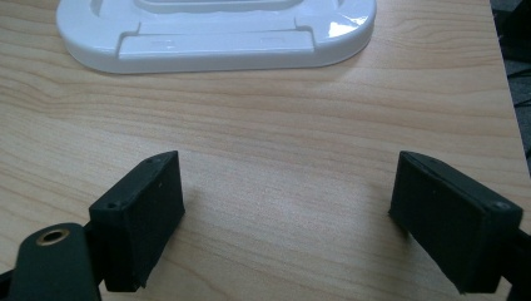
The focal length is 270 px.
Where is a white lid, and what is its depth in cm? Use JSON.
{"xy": [128, 35], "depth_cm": 13.2}
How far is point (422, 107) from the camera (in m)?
0.12
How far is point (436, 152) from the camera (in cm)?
11.4
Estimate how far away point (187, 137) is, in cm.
11.7
